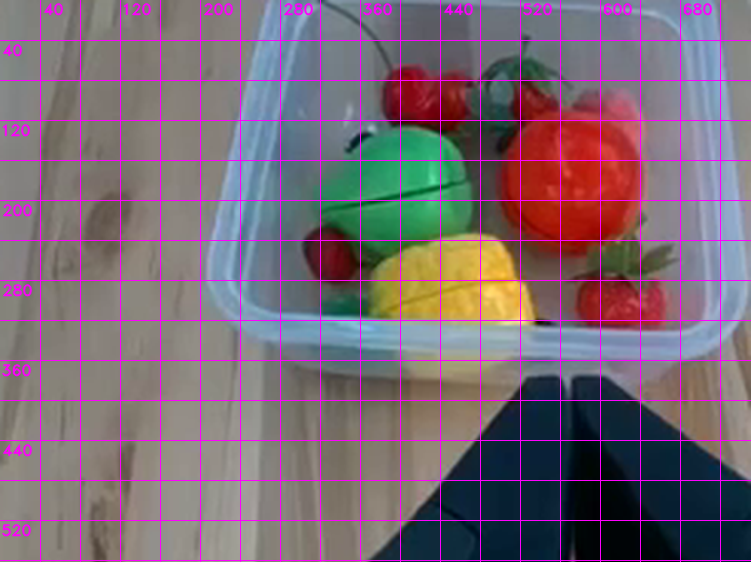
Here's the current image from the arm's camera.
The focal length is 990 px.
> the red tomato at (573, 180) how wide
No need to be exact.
5 cm
